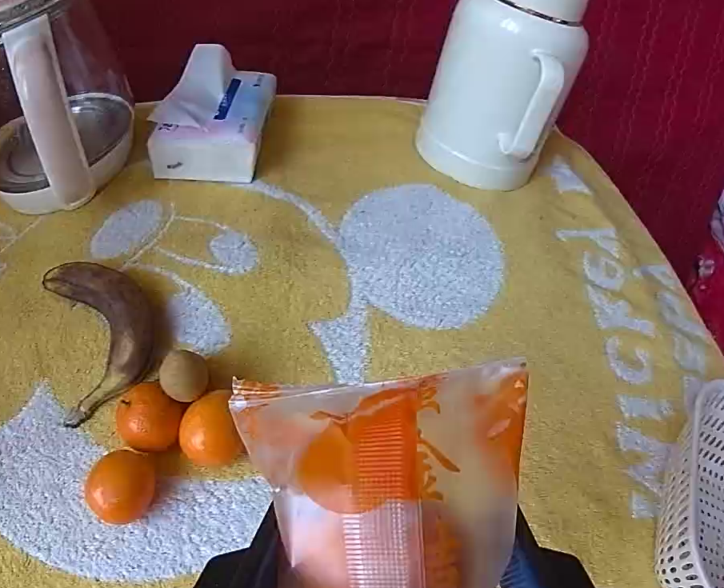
Which is at a greater distance from the camera, the point at (346, 453) or the point at (678, 226)? -> point at (678, 226)
Compute the depth of the point at (244, 268) in camera coordinates. Measure in cm. Roughly is fine. -> 35
Is the camera closer to the point at (400, 42) than to the point at (109, 215)? -> no
Please give distance of the point at (244, 268) from the point at (346, 453). Measure in cm. Roughly is fine. -> 27
which one closer to camera, the point at (415, 119) or the point at (314, 435)? -> point at (314, 435)
What distance is there between the point at (415, 119) and the point at (109, 215) (cm)? Roughly is fine. -> 33
how far is the point at (314, 435) from the point at (678, 226) in real life
Measure in cm. Roughly is fine. -> 130
